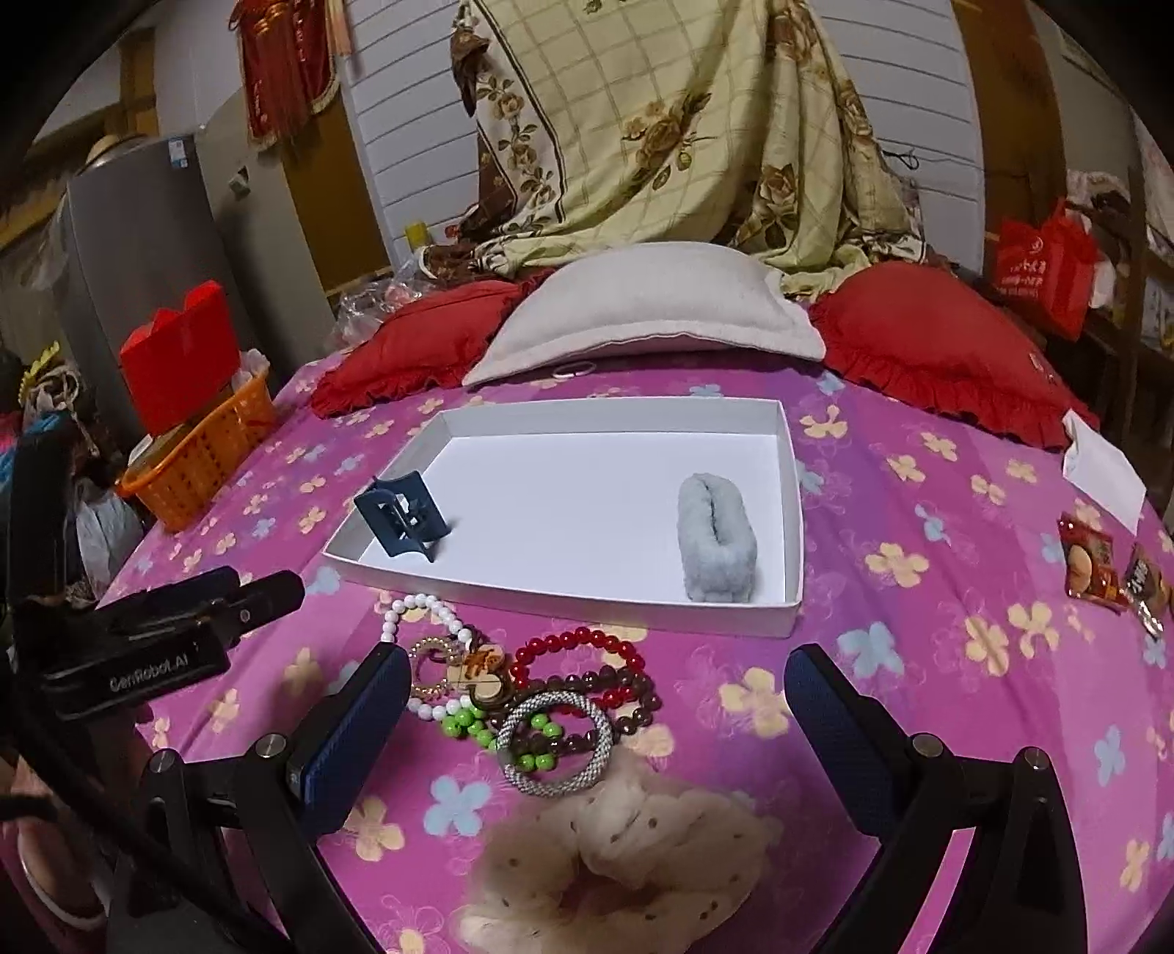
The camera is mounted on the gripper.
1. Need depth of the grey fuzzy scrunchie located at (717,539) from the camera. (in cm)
24.4 centimeters.
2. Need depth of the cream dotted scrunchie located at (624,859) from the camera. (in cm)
14.0 centimeters.
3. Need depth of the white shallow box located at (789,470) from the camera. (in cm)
29.7 centimeters.
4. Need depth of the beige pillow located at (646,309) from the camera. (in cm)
46.4 centimeters.
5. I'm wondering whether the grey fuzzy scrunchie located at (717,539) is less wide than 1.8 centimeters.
No.
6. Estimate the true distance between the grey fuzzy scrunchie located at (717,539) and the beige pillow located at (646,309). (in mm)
331 millimeters.
